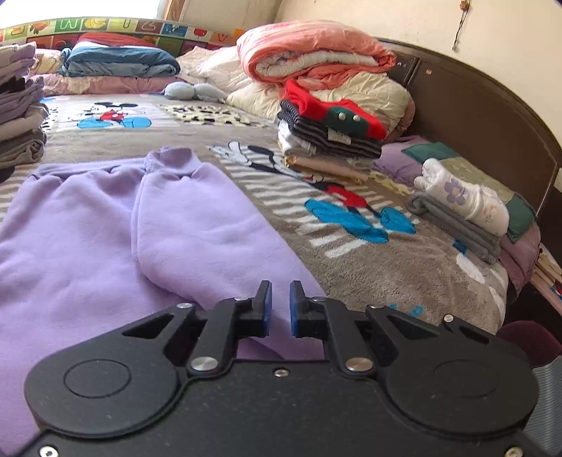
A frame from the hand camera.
farther target (the lilac sweatshirt @ 105,225, the bed @ 369,253) ... bed
the point at 311,90 or the point at 288,193 in front ... point at 288,193
the point at 153,108 distance to camera (cm) ... 66.7
the point at 361,50 depth estimate (cm) ... 81.8
Distance (the lilac sweatshirt @ 105,225, the bed @ 369,253) (cm) ... 28.6
depth at the point at 112,220 (cm) ... 20.0
the point at 236,363 depth value (cm) ... 6.0
